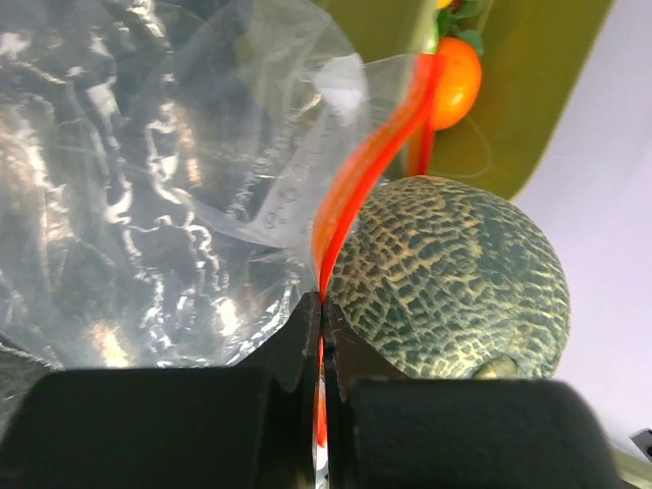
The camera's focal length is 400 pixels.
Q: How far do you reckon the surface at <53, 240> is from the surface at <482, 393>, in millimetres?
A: My estimate is 297 millimetres.
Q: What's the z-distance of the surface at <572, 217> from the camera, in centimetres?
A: Looks like 55.6 centimetres.
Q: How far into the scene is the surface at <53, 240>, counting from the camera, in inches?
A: Its depth is about 10.2 inches.
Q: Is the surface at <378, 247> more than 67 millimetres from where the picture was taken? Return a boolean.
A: true
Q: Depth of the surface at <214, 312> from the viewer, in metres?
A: 0.330 metres, roughly.
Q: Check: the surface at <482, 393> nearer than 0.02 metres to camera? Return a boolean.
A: false
